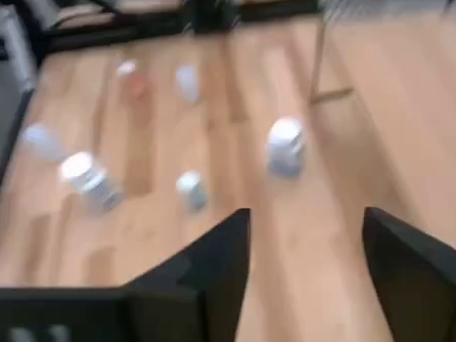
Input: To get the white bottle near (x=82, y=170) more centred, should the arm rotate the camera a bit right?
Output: No.
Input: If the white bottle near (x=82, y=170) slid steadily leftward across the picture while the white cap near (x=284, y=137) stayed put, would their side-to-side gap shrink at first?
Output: No.
